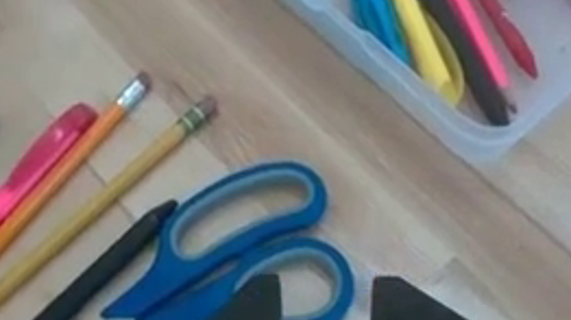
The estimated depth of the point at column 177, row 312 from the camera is 270 millimetres.
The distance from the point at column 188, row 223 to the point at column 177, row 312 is 39 millimetres.
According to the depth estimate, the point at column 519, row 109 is 310 millimetres from the camera.
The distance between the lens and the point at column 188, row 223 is 293 millimetres.
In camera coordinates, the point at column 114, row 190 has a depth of 301 millimetres.
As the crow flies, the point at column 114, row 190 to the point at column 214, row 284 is 63 millimetres.
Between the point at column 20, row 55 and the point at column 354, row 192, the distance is 176 millimetres.
